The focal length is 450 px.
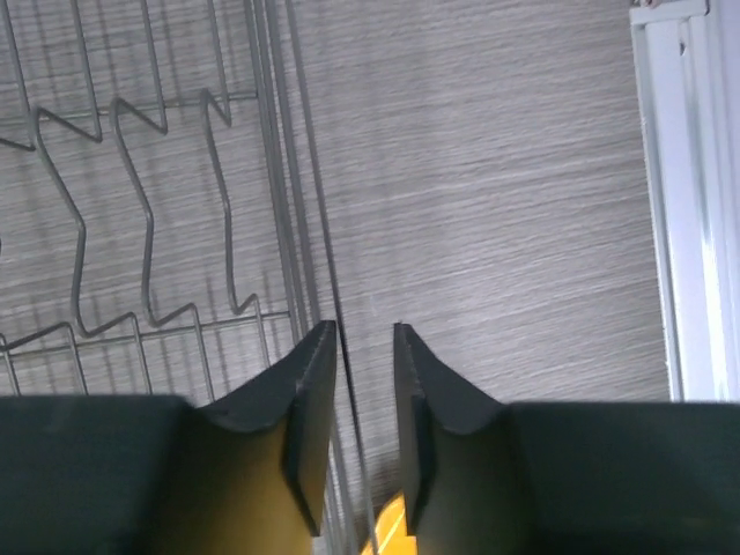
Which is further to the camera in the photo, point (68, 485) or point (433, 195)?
point (433, 195)

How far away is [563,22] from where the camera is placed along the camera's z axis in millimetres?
256

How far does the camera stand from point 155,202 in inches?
9.39

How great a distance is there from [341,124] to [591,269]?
0.563ft

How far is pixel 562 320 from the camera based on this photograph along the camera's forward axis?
27.4cm

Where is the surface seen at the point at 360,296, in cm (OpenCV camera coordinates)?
(-0.7, 1.1, 25.8)

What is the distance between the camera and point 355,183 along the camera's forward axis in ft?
0.823

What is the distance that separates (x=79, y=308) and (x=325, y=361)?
0.614 feet

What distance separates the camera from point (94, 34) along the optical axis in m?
0.226

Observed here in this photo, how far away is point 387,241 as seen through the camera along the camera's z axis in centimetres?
25.6

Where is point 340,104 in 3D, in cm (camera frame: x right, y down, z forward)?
(-1.7, -9.4, 24.6)

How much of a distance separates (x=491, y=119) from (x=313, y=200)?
0.111 metres

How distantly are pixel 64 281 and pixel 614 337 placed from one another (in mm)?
319

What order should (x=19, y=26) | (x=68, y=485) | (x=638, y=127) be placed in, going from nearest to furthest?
(x=68, y=485), (x=19, y=26), (x=638, y=127)

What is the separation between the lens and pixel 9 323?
9.27 inches

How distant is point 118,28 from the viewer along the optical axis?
0.746ft

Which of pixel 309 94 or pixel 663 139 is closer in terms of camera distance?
pixel 309 94

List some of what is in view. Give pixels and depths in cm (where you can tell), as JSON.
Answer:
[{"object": "metal rail", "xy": [694, 197], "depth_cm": 30.2}, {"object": "rim wire", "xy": [268, 174]}, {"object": "orange-yellow plate", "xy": [387, 526], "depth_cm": 25.9}]
